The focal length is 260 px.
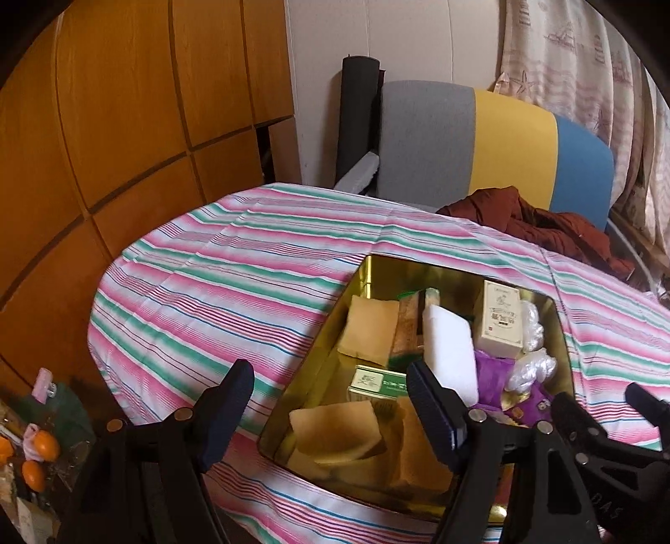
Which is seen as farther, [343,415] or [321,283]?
[321,283]

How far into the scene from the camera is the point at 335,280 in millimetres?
366

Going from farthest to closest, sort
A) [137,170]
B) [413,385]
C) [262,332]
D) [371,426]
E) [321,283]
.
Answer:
1. [137,170]
2. [321,283]
3. [262,332]
4. [371,426]
5. [413,385]

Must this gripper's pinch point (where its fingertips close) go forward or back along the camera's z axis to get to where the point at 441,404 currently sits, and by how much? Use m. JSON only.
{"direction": "back", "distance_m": 0.052}

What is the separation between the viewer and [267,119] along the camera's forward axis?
0.93 m

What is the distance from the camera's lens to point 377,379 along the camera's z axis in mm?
215

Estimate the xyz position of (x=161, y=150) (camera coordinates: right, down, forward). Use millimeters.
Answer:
(-460, -391, 516)

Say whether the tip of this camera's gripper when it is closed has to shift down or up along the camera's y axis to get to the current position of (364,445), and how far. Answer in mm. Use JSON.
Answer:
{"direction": "down", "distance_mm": 74}

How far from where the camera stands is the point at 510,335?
0.694 feet

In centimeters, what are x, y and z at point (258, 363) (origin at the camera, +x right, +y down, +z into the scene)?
(-7.8, 7.9, 27.1)

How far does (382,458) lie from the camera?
0.19 m

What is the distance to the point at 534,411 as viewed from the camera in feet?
0.53

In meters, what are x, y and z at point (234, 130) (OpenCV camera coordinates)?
(-0.349, -0.601, 0.770)

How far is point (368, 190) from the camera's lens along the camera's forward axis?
1022mm

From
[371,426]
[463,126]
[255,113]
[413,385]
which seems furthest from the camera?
[255,113]

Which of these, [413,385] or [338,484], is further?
[338,484]

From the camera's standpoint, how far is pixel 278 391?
0.806 ft

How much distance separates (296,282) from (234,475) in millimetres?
267

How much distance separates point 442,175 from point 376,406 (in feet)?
3.07

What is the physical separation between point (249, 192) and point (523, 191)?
0.99 m

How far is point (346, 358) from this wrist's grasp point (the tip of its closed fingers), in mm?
147

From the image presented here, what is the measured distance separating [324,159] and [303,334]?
1.25 metres

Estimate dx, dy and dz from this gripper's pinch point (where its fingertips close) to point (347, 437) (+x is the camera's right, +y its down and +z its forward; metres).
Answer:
(0.013, 0.067, 0.029)

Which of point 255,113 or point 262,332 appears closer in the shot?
point 262,332

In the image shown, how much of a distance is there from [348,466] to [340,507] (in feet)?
0.13

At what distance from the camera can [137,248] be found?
0.48m

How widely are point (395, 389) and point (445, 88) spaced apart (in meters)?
1.07
